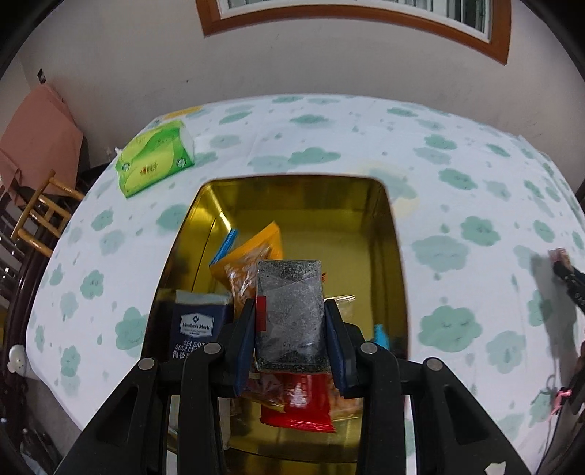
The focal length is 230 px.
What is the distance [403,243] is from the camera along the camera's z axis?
0.669ft

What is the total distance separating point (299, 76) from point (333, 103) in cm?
71.5

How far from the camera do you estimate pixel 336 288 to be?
18.8cm

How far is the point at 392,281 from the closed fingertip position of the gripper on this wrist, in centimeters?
8.1

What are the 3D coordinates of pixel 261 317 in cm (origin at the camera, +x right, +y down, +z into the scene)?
(-1.4, 3.3, 10.5)

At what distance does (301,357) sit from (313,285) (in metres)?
0.037

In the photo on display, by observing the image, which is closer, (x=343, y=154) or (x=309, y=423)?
(x=309, y=423)

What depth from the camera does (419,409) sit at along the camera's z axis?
0.171 ft

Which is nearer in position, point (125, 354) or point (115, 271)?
point (125, 354)

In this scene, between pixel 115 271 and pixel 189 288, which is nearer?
pixel 189 288

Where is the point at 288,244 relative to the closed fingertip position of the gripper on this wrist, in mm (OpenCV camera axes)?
(-2, -38, 85)

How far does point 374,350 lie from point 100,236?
389mm

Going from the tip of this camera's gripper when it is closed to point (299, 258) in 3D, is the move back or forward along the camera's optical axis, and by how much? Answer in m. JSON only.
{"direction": "forward", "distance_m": 0.076}

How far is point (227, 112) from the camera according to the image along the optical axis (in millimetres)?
418

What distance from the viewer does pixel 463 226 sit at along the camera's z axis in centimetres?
20.5

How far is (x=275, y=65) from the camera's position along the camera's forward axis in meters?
0.822

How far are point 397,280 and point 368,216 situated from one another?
0.313 ft

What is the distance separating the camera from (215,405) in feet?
0.175

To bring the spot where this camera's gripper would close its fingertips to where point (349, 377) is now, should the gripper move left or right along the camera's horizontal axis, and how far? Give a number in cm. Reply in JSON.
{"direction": "right", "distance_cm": 2.0}

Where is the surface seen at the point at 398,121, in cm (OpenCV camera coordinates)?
(20.0, -23.7, 33.6)

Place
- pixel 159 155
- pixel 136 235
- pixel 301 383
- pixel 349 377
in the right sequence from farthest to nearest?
pixel 159 155 → pixel 136 235 → pixel 301 383 → pixel 349 377

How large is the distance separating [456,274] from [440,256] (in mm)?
26

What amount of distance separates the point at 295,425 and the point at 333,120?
414 millimetres

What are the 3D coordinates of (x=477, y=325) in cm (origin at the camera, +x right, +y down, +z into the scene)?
(17.5, 7.2, 14.8)

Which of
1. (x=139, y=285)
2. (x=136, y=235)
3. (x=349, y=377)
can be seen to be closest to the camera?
(x=349, y=377)

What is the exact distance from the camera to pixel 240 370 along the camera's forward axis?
7.1 centimetres

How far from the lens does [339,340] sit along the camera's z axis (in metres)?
0.081
